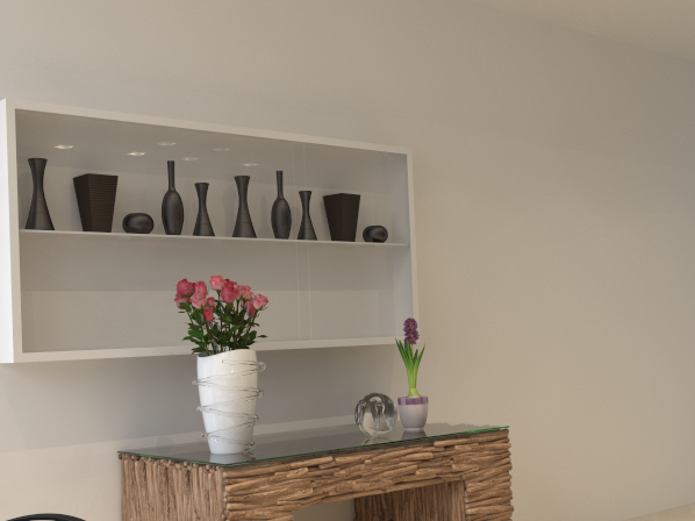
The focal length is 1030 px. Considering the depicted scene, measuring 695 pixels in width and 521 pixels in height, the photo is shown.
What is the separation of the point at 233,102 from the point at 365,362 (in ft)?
4.37

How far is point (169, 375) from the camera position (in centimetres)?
419

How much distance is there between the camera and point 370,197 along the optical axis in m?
4.71

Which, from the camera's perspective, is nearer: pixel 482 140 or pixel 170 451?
pixel 170 451

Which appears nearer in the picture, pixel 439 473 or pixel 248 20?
pixel 439 473

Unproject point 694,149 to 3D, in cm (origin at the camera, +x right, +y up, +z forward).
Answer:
(230, 74, 676)

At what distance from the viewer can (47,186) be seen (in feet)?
12.3

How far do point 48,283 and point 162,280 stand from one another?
1.47 feet

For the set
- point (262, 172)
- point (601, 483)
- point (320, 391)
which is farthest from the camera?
point (601, 483)

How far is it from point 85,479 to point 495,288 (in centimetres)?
243

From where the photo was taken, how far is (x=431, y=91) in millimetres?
5253

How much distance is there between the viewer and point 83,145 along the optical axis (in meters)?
3.86

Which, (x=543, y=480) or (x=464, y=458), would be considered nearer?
(x=464, y=458)

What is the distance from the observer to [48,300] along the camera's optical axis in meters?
3.73

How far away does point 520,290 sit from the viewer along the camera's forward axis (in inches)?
219

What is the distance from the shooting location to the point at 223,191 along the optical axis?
4224 mm

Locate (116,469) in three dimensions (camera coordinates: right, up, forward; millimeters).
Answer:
(-889, -807, 4012)

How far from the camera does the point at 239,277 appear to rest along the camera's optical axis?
167 inches

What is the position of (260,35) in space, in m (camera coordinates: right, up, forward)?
(-0.38, 0.99, 4.61)

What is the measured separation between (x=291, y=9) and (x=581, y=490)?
10.1 ft

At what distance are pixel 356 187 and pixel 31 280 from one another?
1.55 metres

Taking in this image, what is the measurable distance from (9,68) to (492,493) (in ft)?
8.18

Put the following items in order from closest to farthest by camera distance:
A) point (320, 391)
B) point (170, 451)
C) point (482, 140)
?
point (170, 451) → point (320, 391) → point (482, 140)
